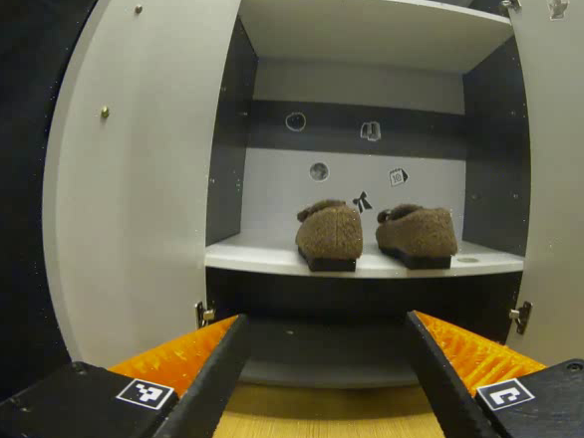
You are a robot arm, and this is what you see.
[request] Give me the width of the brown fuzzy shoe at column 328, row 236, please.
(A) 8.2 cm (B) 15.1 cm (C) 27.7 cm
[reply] A
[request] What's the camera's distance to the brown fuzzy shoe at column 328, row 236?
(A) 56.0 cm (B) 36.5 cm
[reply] B
